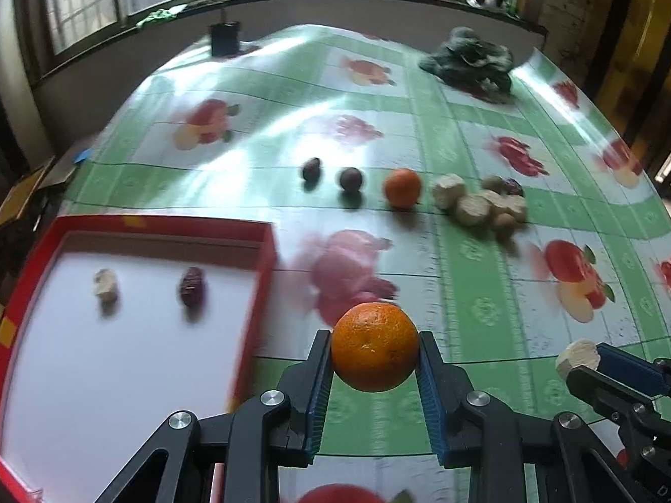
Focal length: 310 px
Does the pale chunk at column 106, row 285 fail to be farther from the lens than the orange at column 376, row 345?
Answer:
No
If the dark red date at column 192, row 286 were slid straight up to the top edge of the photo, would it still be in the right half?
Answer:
No
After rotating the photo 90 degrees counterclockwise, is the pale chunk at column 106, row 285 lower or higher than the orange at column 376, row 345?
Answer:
Lower
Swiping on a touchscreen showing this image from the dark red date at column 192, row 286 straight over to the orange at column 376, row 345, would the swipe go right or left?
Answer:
Right
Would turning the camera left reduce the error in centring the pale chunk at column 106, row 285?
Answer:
Yes
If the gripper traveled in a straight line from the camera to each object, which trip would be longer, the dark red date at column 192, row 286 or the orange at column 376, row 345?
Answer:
The dark red date
